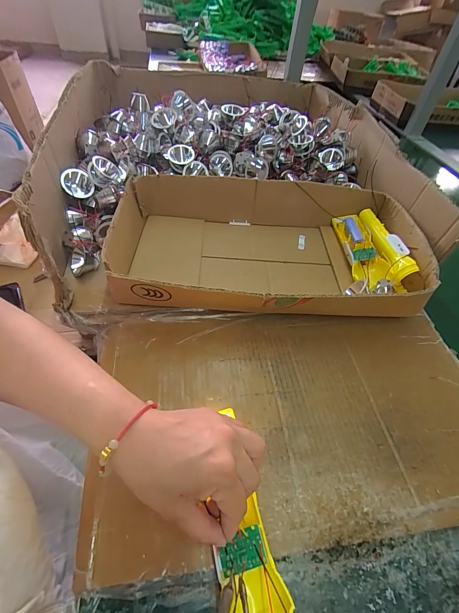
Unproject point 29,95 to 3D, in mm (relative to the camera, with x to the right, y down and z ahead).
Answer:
(-843, -886, 1262)

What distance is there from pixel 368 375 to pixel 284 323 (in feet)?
0.379

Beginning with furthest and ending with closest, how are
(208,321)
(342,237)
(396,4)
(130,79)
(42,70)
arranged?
(42,70) > (396,4) > (130,79) > (342,237) > (208,321)

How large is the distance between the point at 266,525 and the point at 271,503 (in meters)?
0.016

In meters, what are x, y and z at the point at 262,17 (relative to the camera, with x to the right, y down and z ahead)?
(0.105, -0.930, 0.966)

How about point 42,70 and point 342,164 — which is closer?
point 342,164

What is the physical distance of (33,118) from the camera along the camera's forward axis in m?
1.338

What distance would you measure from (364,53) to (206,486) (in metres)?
1.293

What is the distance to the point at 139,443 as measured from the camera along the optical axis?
0.200m

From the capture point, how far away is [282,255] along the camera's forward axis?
18.08 inches

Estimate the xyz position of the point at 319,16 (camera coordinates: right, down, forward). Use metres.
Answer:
(0.503, -1.626, 1.683)

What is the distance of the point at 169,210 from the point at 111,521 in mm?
413

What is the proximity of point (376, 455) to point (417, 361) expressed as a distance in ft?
0.435

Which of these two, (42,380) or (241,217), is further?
(241,217)

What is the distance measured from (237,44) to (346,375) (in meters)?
1.075

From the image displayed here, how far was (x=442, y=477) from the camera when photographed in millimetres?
281

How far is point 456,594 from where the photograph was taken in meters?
0.235

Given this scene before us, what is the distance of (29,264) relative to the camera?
668 mm

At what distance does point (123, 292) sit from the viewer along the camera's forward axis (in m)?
0.350

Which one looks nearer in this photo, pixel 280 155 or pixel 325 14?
pixel 280 155

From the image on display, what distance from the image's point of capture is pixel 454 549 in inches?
9.90

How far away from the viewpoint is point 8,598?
0.568 ft

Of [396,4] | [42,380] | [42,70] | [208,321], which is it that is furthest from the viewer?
[42,70]
